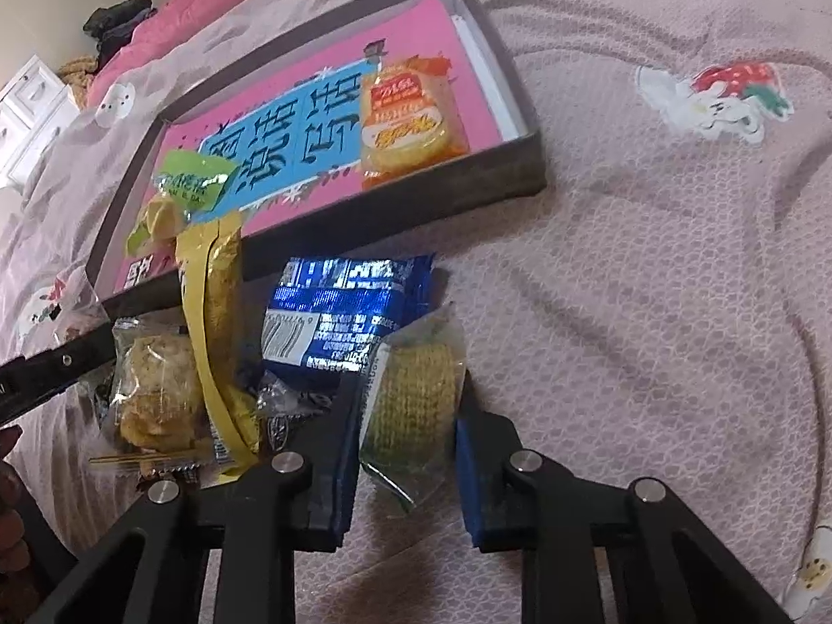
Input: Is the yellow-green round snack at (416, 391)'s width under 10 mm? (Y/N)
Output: N.
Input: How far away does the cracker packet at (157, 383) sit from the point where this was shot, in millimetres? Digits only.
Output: 143
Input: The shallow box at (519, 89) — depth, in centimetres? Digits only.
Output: 15.1
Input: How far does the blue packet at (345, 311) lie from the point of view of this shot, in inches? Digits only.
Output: 5.5
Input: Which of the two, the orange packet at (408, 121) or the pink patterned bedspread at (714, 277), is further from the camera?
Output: orange packet
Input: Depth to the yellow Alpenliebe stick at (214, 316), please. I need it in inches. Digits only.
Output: 5.6
